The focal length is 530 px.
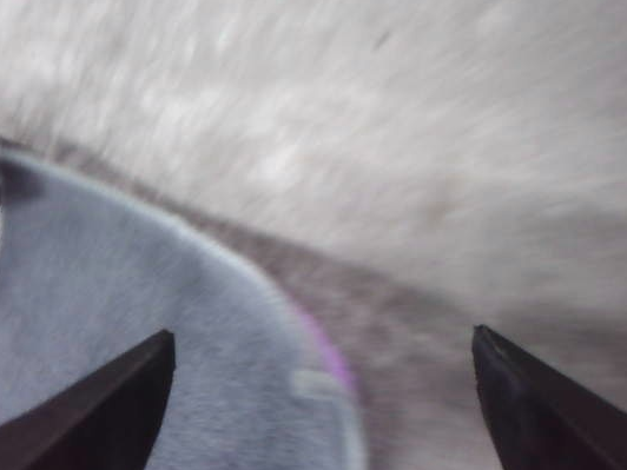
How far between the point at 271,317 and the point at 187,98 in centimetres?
11.3

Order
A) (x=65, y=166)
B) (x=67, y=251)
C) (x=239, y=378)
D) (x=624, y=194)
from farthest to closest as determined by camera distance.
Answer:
(x=65, y=166)
(x=67, y=251)
(x=239, y=378)
(x=624, y=194)

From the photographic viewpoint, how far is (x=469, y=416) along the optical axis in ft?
0.44

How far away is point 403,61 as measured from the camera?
0.17 meters

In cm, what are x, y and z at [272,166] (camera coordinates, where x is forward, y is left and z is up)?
(19.4, 1.5, 2.5)

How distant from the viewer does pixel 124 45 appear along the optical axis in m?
0.28

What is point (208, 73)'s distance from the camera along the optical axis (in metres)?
0.23

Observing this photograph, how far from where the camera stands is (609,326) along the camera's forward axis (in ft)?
0.39

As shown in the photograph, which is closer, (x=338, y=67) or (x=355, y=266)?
(x=355, y=266)

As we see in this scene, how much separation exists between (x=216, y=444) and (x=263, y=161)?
9.8 cm

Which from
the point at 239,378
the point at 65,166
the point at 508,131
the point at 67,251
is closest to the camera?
the point at 508,131

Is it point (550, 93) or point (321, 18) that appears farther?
point (321, 18)

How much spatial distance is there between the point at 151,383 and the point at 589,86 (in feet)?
0.41

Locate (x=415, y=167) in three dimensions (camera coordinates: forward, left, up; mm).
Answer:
(159, -31, 20)

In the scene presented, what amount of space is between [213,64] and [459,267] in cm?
14.5

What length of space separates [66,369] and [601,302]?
0.695 ft

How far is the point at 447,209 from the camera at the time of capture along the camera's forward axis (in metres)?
0.15

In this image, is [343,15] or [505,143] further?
[343,15]

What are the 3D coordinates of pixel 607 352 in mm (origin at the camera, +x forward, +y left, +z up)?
(119, -66, -26)

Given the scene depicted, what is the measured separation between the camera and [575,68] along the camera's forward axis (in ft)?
0.46

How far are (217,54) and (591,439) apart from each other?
7.98 inches

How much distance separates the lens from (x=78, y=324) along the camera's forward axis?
0.786ft

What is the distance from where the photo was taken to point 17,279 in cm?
28.1
